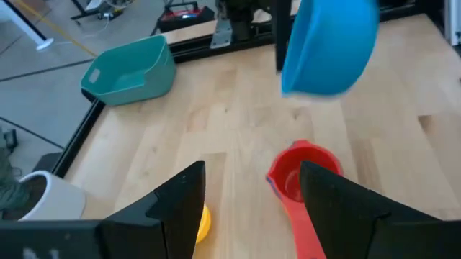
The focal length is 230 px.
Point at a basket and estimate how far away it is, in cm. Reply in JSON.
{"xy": [128, 76], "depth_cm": 62.8}
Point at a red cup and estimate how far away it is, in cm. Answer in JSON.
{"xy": [282, 177], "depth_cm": 29.8}
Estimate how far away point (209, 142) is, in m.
0.413
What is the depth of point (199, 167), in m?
0.095
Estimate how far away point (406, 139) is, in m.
0.311
